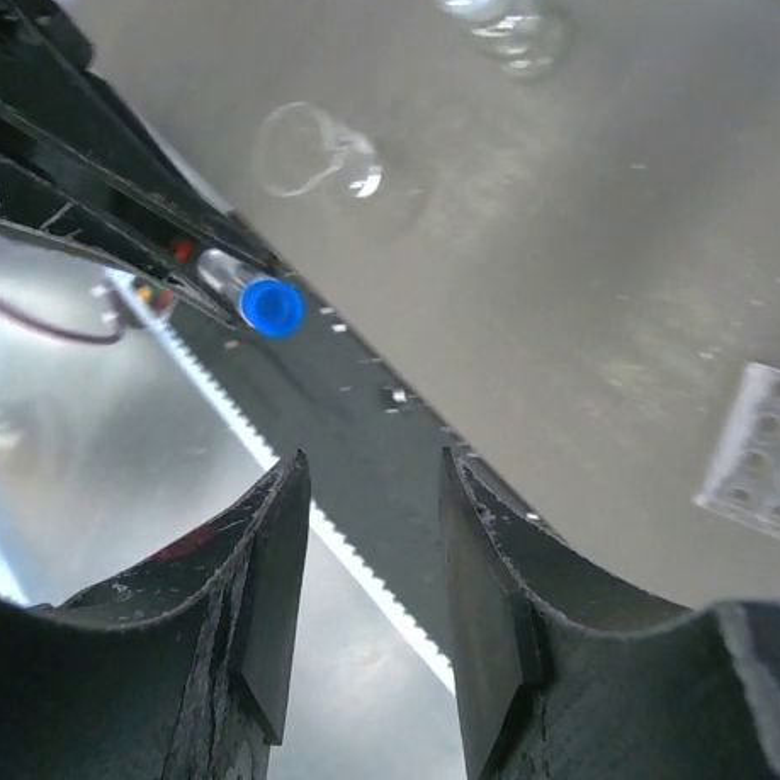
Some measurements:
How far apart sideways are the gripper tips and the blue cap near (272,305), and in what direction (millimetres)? 24 millimetres left.
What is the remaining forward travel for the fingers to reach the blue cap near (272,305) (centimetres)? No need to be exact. 3 centimetres.
